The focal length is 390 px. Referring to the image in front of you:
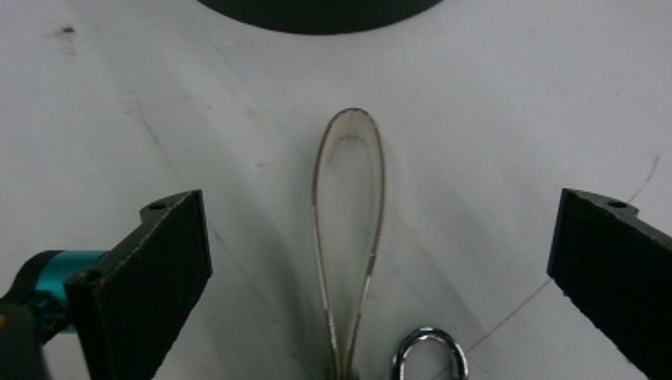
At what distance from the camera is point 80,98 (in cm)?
12.8

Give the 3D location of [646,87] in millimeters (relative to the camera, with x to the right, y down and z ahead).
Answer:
(111, -37, 137)

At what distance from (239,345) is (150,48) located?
104 mm

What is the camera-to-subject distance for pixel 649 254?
6.5 centimetres

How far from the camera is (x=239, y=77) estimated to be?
0.132 metres

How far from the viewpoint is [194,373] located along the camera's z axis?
10.5 cm

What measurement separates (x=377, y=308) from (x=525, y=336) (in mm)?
43

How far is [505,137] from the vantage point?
0.129 meters

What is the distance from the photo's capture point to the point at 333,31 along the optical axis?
0.448 ft

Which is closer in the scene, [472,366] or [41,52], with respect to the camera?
[472,366]

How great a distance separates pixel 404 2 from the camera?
13.2 centimetres

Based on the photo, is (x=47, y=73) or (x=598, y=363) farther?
(x=47, y=73)

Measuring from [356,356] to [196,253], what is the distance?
5.3cm

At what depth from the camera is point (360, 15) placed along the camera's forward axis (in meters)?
0.131

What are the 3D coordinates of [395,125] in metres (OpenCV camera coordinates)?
(0.020, -0.022, 0.129)

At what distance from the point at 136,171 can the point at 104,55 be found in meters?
0.046

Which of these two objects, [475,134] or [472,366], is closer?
[472,366]

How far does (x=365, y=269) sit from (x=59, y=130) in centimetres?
10.7

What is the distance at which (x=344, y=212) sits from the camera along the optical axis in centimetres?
12.0

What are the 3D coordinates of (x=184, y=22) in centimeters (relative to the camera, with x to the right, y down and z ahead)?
(-5.4, -6.0, 13.8)

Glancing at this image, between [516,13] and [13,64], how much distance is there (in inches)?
7.08
